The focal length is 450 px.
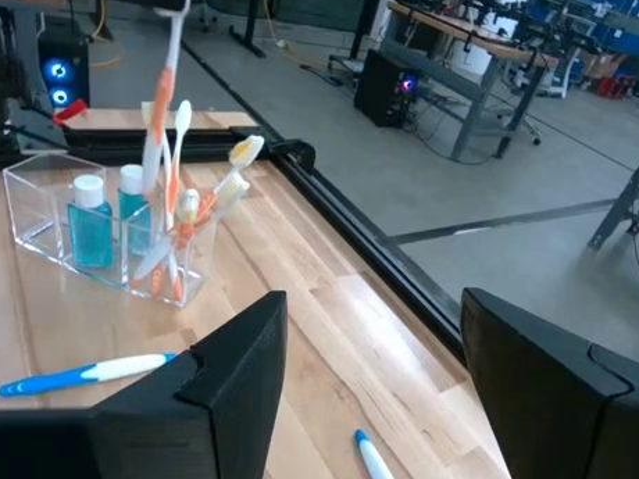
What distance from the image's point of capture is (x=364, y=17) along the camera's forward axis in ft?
15.398

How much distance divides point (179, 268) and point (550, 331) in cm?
39.2

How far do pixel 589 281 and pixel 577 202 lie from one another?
1089 mm

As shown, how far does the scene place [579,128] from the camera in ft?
15.819

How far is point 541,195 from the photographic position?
320.2 cm

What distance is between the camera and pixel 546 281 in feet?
7.490

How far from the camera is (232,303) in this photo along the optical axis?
447 mm

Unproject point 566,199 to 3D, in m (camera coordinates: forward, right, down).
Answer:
(3.239, 1.818, -0.298)

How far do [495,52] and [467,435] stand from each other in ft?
10.382

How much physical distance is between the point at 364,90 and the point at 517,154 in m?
1.439

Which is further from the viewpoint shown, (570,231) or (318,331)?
(570,231)

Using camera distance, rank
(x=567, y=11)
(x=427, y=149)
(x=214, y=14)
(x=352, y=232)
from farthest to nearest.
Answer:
(x=214, y=14)
(x=567, y=11)
(x=427, y=149)
(x=352, y=232)

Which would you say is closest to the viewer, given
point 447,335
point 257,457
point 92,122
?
point 257,457

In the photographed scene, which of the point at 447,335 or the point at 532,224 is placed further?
the point at 532,224

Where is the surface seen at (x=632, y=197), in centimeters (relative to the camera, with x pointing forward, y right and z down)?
(251.0, 180.8, -24.1)

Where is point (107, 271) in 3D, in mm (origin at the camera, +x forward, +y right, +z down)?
(434, -199, 30)

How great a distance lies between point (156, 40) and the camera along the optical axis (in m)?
4.007

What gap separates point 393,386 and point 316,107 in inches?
134.06

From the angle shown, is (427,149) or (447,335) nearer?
(447,335)

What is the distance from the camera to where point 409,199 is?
2.657 m

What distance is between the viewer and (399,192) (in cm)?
269.7

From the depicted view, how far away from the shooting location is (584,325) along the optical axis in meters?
2.038
